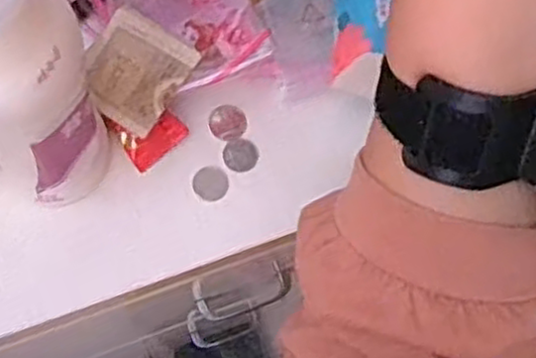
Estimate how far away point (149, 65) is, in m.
0.360
